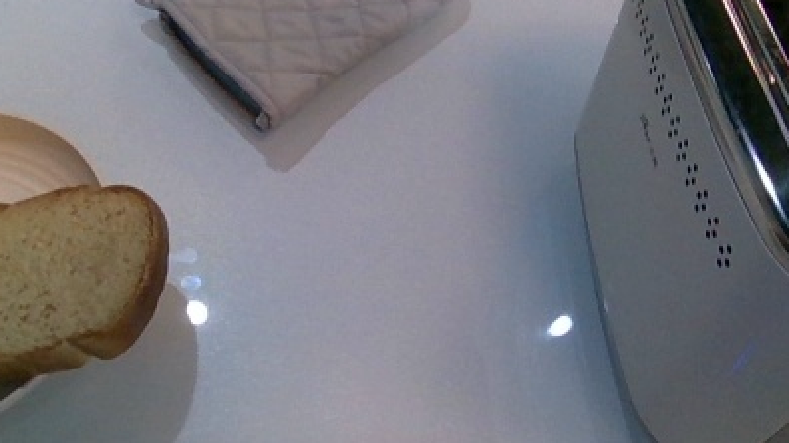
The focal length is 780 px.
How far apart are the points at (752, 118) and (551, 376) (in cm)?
21.3
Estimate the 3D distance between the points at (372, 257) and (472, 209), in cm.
8.5
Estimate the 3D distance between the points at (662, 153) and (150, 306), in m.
0.259
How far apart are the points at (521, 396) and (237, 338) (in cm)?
16.5
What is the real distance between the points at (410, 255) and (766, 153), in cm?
23.7
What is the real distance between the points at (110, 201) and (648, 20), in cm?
29.7
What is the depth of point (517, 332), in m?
0.609
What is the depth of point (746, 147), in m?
0.298
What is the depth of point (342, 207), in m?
0.507
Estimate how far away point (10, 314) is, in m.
0.402
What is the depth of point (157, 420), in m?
0.460
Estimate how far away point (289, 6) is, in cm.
57.6
